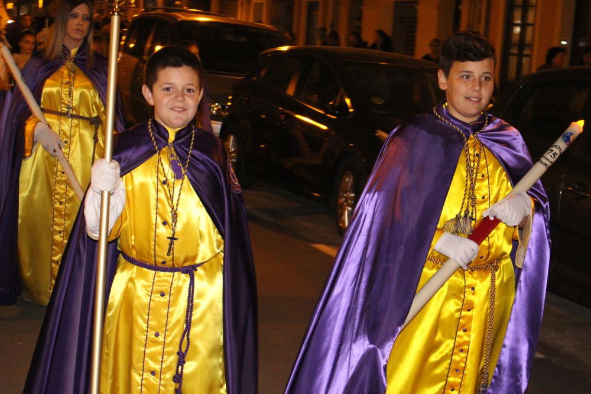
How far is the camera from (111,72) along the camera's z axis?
2.58 metres

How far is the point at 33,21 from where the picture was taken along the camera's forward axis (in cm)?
1708

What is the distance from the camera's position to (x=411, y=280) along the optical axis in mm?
3855

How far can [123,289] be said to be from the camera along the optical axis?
3807 millimetres

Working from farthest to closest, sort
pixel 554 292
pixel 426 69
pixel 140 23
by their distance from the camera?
pixel 140 23 → pixel 426 69 → pixel 554 292

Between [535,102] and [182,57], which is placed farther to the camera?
[535,102]

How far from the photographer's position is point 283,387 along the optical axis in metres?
5.50

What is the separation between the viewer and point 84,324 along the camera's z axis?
3799 millimetres

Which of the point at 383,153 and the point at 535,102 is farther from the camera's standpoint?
the point at 535,102

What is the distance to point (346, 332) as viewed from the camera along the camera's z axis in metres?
3.97

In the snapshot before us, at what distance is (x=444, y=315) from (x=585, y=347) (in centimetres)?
279

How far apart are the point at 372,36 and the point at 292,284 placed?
15.9 meters

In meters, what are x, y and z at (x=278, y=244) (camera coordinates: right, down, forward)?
(-0.16, 0.45, 8.98)

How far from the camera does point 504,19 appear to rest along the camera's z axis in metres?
18.2

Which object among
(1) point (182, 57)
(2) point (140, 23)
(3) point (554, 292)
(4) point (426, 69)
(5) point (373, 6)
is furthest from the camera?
(5) point (373, 6)

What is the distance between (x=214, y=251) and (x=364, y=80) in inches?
235

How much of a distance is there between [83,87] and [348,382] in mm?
3210

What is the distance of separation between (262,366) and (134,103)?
28.2ft

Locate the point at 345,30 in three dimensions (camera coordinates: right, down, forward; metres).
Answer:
(1.24, -4.15, 24.08)

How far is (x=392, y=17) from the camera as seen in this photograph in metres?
22.0

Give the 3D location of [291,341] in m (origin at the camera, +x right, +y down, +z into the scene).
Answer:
(-0.02, 0.94, 6.25)

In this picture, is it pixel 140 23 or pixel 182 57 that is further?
pixel 140 23

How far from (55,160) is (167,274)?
296cm
